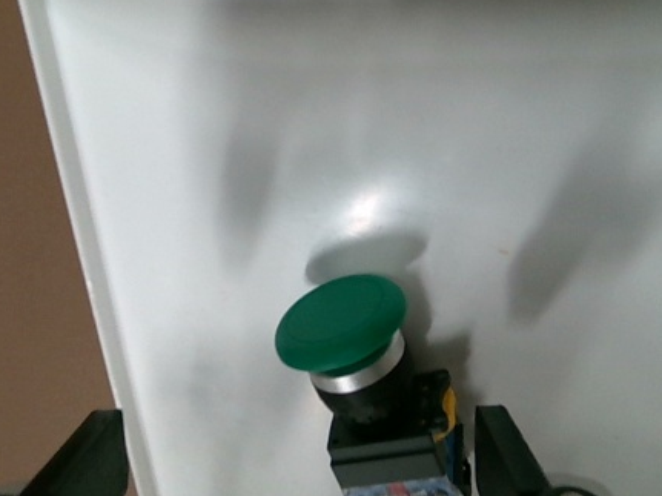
Q1. Between the point at (338, 28) and the point at (92, 473), which is further from where the shot was taken?
1) the point at (338, 28) 2) the point at (92, 473)
A1. 1

Q2. is the point at (526, 108) closer than 30 centimeters to the camera
1) No 2) Yes
A2. 2

Q3. Which one is closer up, the point at (602, 435) or the point at (201, 473)?
1) the point at (602, 435) 2) the point at (201, 473)
A3. 1

Q4. What depth does the camera see the point at (180, 280) at?
1) 68.5 centimeters 2) 38.1 centimeters 3) 123.2 centimeters 4) 21.1 centimeters
A4. 4

Q5. Q: distance between the point at (347, 439) and the point at (602, 435)?
1) 9.0 centimeters 2) 17.3 centimeters
A5. 1

Q6. Would you say the point at (347, 439) sits under 41 centimeters away from the camera?
1) No 2) Yes
A6. 2

Q7. If I drew a straight line from the point at (526, 108) to the point at (92, 473), how long would it be?
1) 31.0 centimeters 2) 14.2 centimeters
A7. 2

